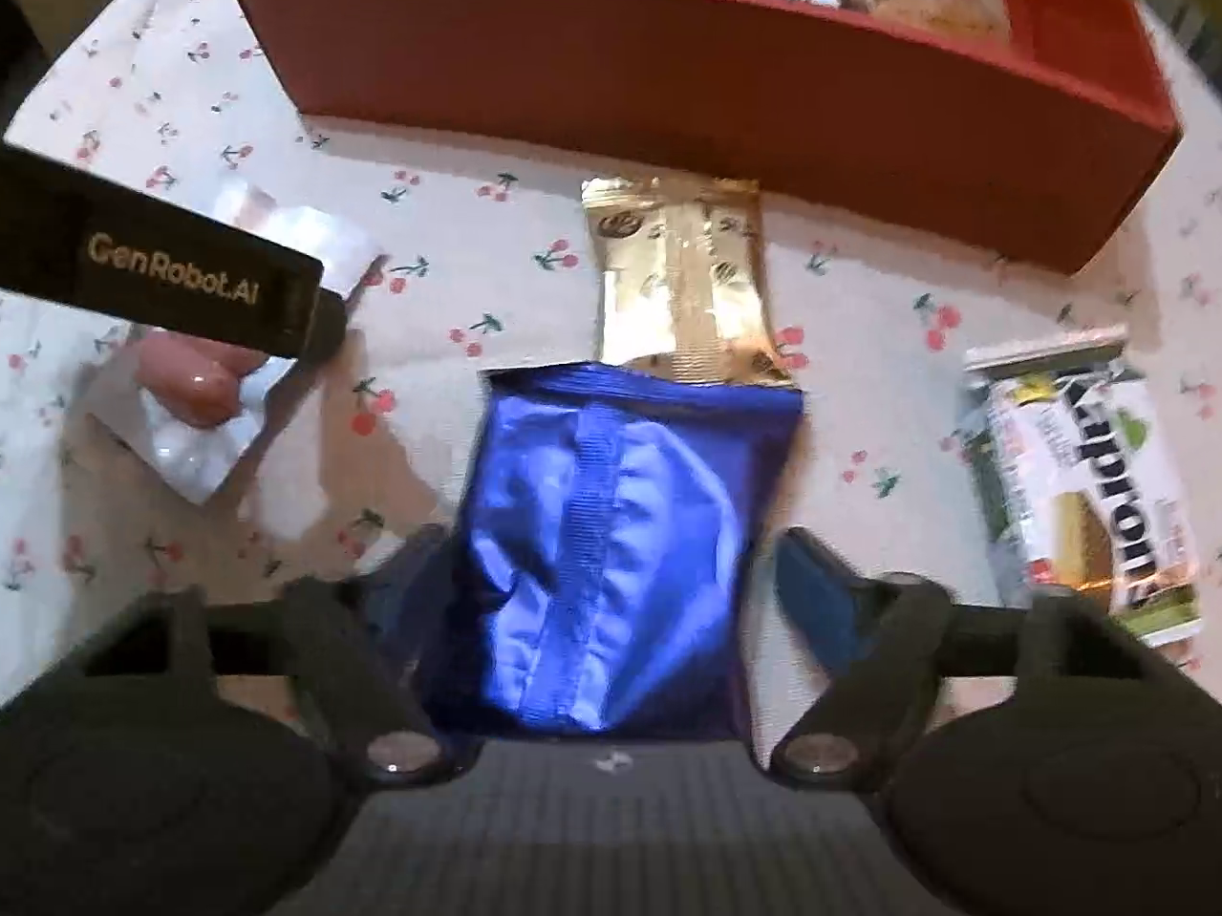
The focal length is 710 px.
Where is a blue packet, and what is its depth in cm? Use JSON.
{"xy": [617, 490], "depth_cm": 14.2}
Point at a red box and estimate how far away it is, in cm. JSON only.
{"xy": [1026, 150], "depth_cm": 15.7}
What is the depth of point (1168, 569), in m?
0.134
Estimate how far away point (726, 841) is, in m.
0.046
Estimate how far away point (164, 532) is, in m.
0.171
